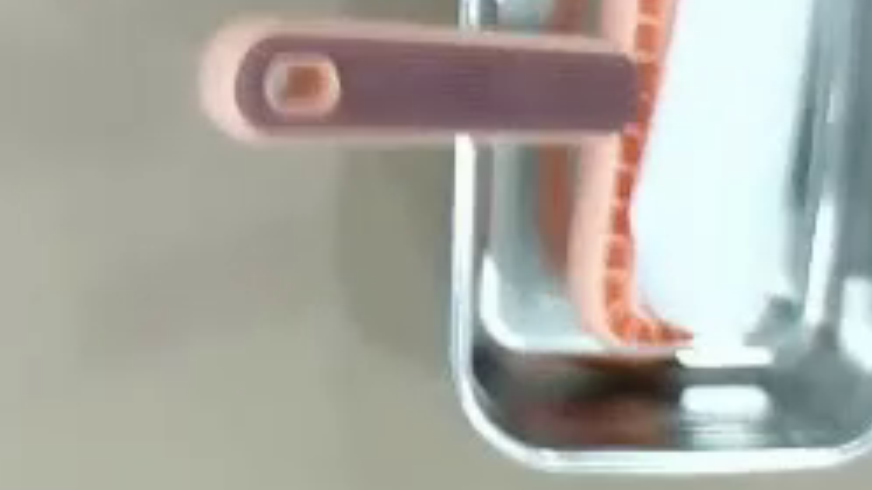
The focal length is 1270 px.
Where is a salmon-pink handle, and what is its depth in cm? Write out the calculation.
Position in the image: (285, 78)
Endpoints: (420, 29), (420, 141)
Size in the image = 141 − 29 = 112 px
Physical size ≈ 2.3 cm
Distance = focal length × physical size / size in the image = 1270 × 2.3 / 112 = 26.1 cm
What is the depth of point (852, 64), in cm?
35.3
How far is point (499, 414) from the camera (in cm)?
32.2
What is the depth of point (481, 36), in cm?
26.9
